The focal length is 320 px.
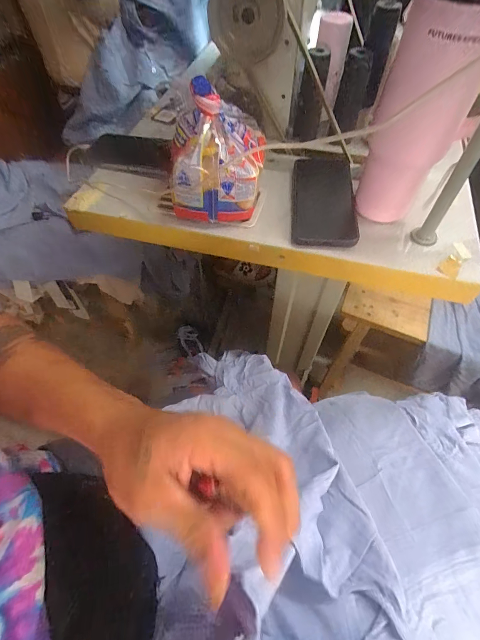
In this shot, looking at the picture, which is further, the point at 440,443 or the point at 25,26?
the point at 25,26

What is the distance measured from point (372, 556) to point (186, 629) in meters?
0.220

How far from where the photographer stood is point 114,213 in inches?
16.53

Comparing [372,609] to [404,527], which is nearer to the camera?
[372,609]

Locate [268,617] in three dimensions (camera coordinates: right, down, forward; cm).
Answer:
(2.8, 29.2, 31.5)

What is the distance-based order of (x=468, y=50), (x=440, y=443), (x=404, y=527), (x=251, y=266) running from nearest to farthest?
1. (x=468, y=50)
2. (x=404, y=527)
3. (x=440, y=443)
4. (x=251, y=266)

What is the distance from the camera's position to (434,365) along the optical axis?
0.667 meters

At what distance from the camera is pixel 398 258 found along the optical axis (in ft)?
1.254

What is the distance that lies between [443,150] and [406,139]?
0.042 m

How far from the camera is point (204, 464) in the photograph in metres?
0.188

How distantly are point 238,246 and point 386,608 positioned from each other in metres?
0.391

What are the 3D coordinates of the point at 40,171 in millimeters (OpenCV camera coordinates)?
(-473, -353, 762)

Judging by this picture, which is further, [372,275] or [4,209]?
[4,209]

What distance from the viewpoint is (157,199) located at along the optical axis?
0.428 meters

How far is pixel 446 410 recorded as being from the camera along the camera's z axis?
0.432m

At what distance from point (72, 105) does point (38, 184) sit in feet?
0.709

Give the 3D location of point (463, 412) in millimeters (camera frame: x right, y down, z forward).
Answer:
(301, 124, 431)

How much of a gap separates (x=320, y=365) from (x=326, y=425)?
2.202ft

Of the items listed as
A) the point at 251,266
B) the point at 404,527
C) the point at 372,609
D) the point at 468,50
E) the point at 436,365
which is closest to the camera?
the point at 468,50

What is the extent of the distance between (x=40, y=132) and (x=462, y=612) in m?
1.280

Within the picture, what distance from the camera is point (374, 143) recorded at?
35.2cm

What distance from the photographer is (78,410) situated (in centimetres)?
25.4

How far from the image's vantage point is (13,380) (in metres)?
0.286
